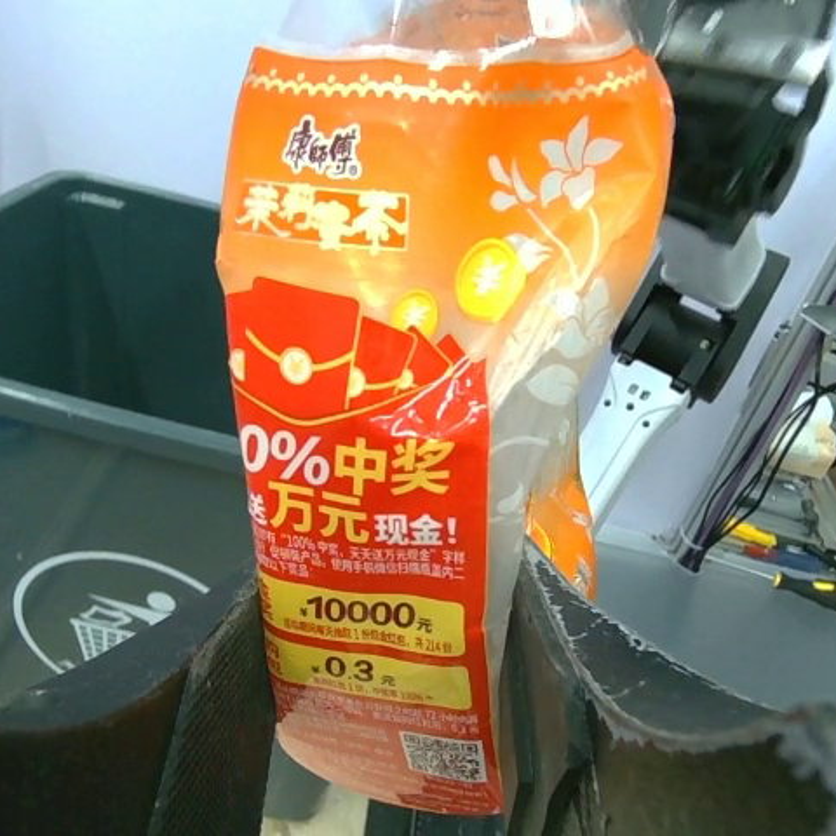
approach-axis distance from the gripper tips to the bin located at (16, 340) - 28.5 cm
L/R offset from the jaws to the bin - 27.0 cm to the left
